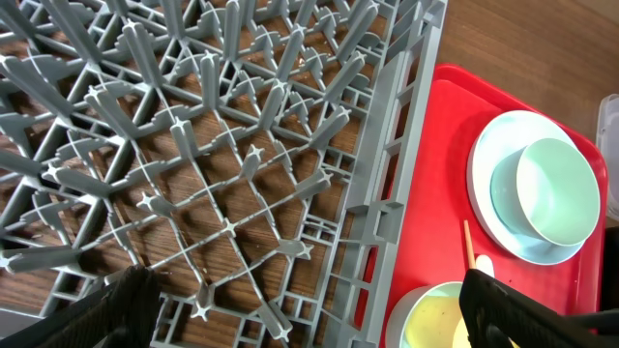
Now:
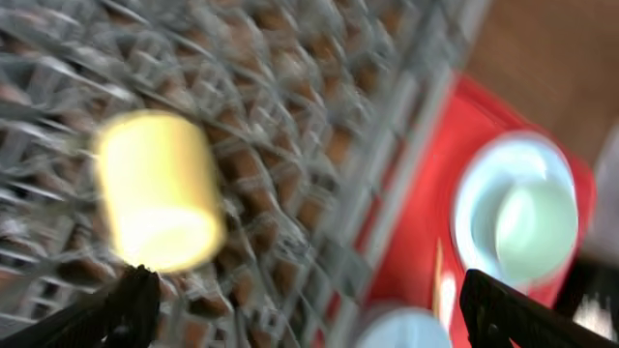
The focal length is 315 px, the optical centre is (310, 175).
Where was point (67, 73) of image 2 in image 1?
[96, 71]
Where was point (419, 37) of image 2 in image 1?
[404, 24]
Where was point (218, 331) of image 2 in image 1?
[246, 323]
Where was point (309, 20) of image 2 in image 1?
[305, 22]
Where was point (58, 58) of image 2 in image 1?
[89, 59]
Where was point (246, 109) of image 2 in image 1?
[258, 97]
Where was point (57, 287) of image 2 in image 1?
[77, 281]
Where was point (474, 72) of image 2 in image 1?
[459, 61]
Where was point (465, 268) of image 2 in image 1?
[498, 243]
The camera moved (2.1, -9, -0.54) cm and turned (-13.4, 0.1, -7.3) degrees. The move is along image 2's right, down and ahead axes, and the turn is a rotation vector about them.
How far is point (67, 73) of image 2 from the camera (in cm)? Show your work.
Same point in image 1: (96, 71)
Lens distortion: small
Corrected for the turn = (96, 71) rotated by (13.4, -0.1, 7.3) degrees = (90, -51)
Disparity in y = -51 - 73 = -124 px
Pixels from centre = -51 - 175 = -226 px
Depth = (focal length * move down - pixels from centre * move ahead) / disparity = (315 * (-9) - (-226) * (-0.54)) / (-124) = (-2835 - 122.04) / (-124) = -2957.04 / (-124) = 23.8 cm
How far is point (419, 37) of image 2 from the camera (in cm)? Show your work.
Same point in image 1: (404, 24)
Lens distortion: small
Corrected for the turn = (404, 24) rotated by (13.4, -0.1, 7.3) degrees = (444, -63)
Disparity in y = -63 - 37 = -100 px
Pixels from centre = -63 - 175 = -238 px
Depth = (focal length * move down - pixels from centre * move ahead) / disparity = (315 * (-9) - (-238) * (-0.54)) / (-100) = (-2835 - 128.52) / (-100) = -2963.52 / (-100) = 29.6 cm
